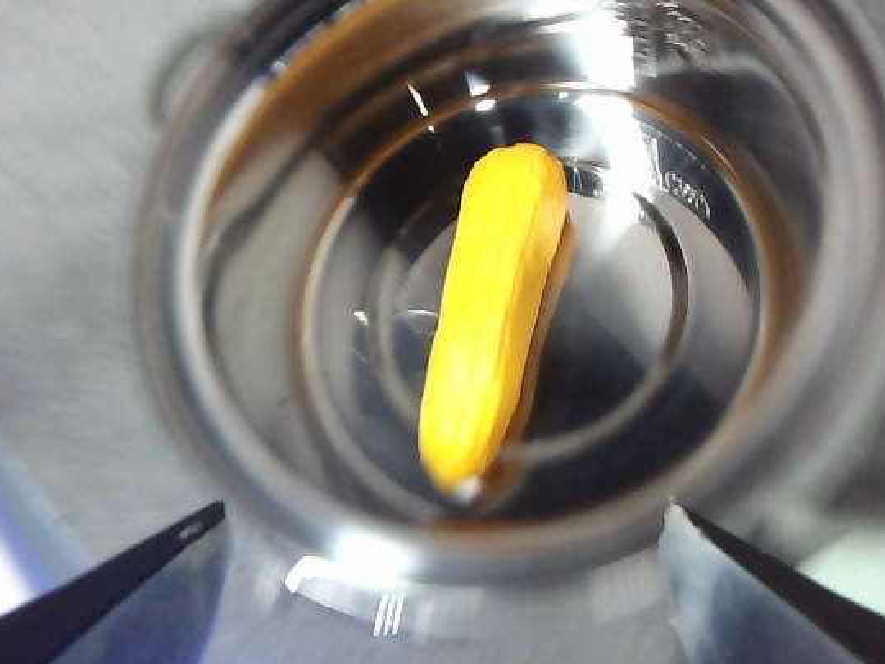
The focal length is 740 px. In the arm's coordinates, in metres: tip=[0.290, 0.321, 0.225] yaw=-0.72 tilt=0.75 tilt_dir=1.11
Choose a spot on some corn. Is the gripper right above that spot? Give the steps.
Corn: at (512, 207)
Spot straight below the gripper: (512, 588)
Offset right in the picture ~ -0.003 m
Offset up in the picture ~ 0.137 m
Picture right, in the arm's axes = (cos(yaw), sin(yaw)) = (cos(-0.72), sin(-0.72)) = (0.752, -0.659)
Picture up, in the arm's axes = (-sin(yaw), cos(yaw)) = (0.659, 0.752)
Move = offset right * picture right + offset up * picture up = -0.003 * (0.752, -0.659) + 0.137 * (0.659, 0.752) = (0.088, 0.105) m
Target = tip + move = (0.290, 0.321) + (0.088, 0.105) = (0.378, 0.426) m
Distance to move = sqrt(0.088**2 + 0.105**2) = 0.137 m
Lined up (within 0.02 m)? 0.137 >= 0.02, so no
